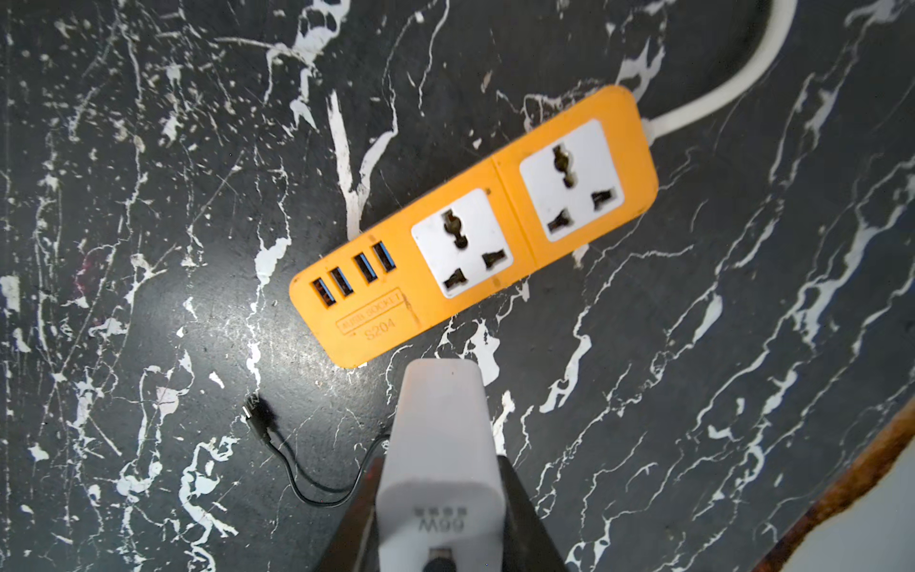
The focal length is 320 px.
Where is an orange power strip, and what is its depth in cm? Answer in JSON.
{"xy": [570, 181], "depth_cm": 13.3}
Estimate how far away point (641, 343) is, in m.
0.187
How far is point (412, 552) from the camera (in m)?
0.072
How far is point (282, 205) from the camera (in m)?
0.162
